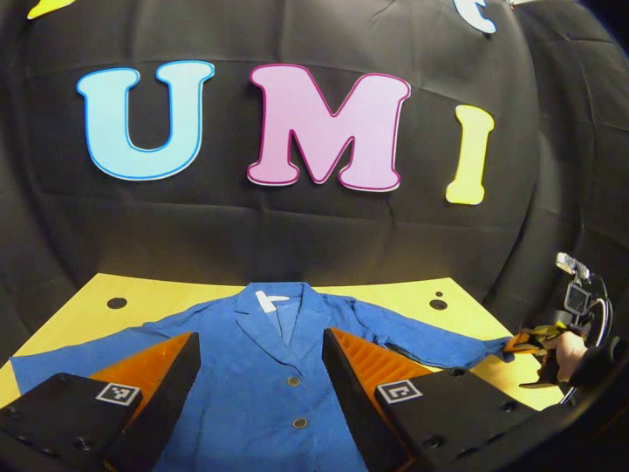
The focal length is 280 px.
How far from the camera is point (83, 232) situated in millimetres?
587

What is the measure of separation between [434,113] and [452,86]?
10.0 centimetres

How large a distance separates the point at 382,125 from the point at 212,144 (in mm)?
373

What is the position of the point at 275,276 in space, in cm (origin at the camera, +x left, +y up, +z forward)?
(10.6, -12.7, 75.7)

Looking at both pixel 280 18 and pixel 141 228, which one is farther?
pixel 141 228

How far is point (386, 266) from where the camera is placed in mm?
774

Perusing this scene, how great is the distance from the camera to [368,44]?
0.46 m

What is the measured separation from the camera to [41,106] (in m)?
0.37

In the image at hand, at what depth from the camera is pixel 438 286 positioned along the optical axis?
30.97 inches

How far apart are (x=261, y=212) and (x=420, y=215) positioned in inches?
16.05

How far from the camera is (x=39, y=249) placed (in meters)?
0.54

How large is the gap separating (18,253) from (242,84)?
2.770ft

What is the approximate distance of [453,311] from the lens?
0.65 meters

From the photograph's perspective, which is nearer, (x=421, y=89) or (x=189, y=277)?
(x=421, y=89)

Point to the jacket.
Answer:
(258, 400)

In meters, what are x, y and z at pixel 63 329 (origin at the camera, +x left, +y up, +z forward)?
(0.524, -0.254, 0.387)

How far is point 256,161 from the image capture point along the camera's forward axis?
0.57 metres
